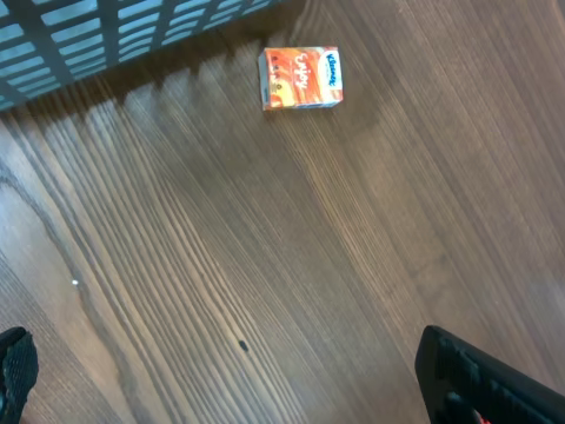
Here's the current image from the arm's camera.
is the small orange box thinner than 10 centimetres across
yes
